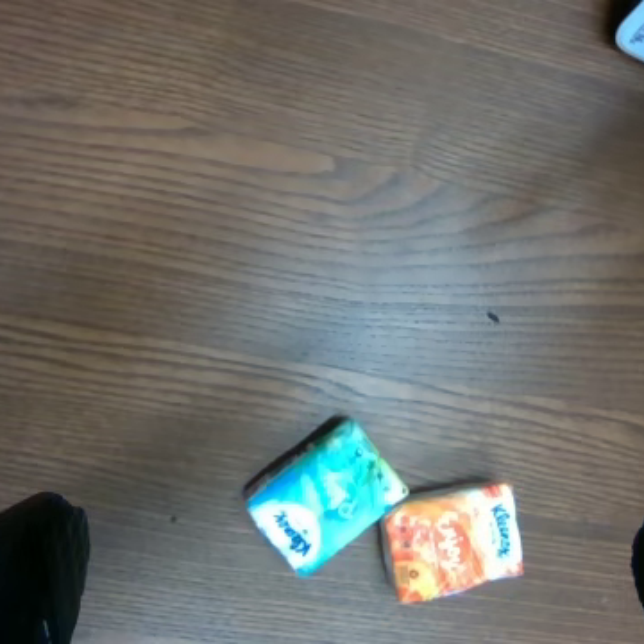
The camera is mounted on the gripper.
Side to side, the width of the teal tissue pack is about 73 millimetres.
